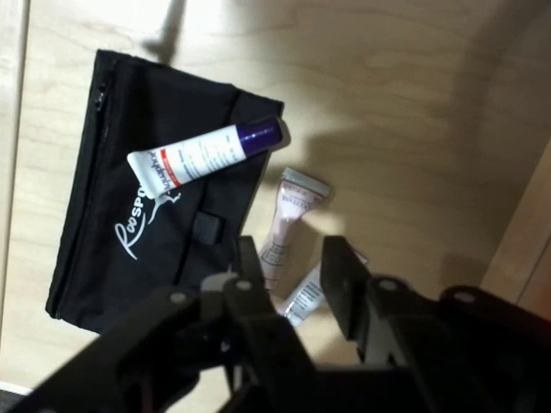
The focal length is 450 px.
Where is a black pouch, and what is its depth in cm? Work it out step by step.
Location: (142, 244)
Edges: (73, 182), (240, 229)
Apparent size = sqrt((240 - 73)^2 + (229 - 182)^2) = 173 px
Real size ≈ 9.9 cm
Distance from the camera = focal length * real size / apparent size = 450 * 9.9 / 173 = 25.8 cm
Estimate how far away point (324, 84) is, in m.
0.243
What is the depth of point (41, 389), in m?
0.087
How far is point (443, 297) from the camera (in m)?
0.125
